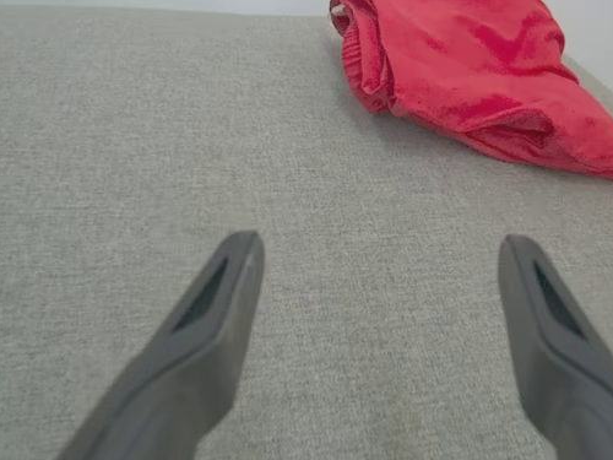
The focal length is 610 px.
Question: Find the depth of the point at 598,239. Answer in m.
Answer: Approx. 0.256 meters

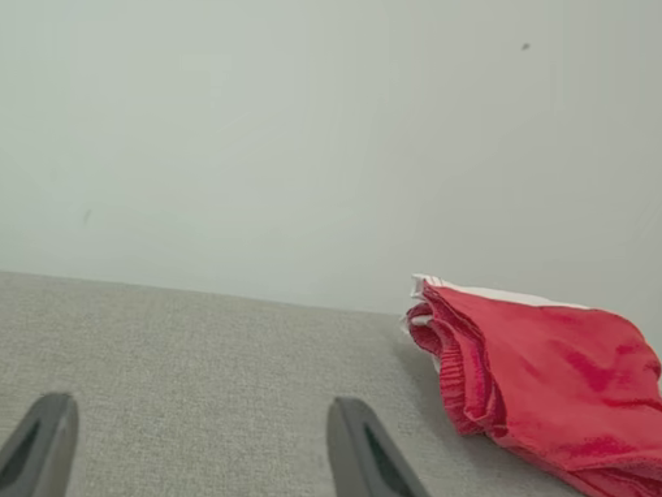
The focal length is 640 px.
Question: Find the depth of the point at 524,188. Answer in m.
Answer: Approx. 0.663 meters

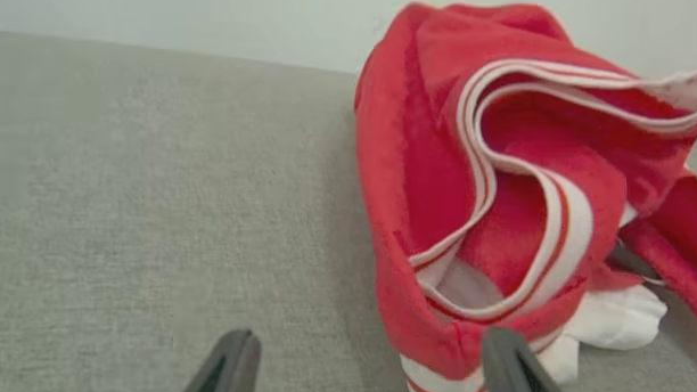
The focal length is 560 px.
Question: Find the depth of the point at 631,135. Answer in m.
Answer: Approx. 0.195 meters

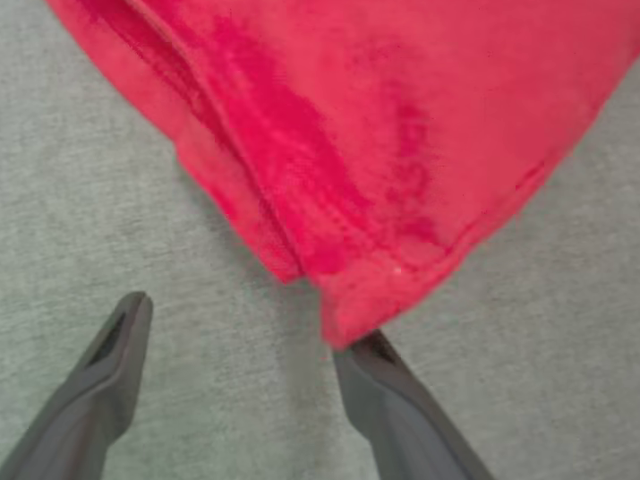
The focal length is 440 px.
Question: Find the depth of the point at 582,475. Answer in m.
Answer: Approx. 0.137 meters

